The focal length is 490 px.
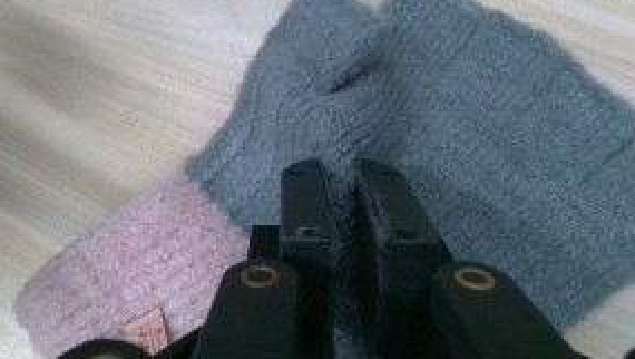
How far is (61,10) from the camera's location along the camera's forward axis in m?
0.181

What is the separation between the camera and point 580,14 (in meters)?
0.158

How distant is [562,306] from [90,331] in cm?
10.5

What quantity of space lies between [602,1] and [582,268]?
0.094 meters

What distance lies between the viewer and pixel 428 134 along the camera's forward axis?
119 mm

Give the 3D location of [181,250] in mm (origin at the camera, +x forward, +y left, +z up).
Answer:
(99, 28, -15)

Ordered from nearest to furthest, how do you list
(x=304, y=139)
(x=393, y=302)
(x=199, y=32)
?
(x=393, y=302) → (x=304, y=139) → (x=199, y=32)

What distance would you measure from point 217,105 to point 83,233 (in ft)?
0.204

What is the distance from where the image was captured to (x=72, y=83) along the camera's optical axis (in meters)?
0.173

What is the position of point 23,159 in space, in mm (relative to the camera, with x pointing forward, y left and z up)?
(167, 106, 7)

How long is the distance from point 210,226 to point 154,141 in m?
0.074

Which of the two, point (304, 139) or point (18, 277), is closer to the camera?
point (304, 139)

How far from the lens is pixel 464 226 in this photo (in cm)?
11.5

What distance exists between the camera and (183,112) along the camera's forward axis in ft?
0.541

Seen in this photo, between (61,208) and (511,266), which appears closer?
(511,266)

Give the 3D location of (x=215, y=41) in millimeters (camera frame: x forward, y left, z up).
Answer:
(170, 37, 50)

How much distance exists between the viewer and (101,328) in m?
0.092

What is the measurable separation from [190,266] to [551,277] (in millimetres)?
82

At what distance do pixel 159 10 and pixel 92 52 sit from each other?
30mm

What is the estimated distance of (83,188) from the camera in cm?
16.2

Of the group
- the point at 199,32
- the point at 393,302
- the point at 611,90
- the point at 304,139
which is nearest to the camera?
the point at 393,302

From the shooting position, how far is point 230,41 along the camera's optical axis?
16.9cm

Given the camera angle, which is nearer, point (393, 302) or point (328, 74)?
point (393, 302)
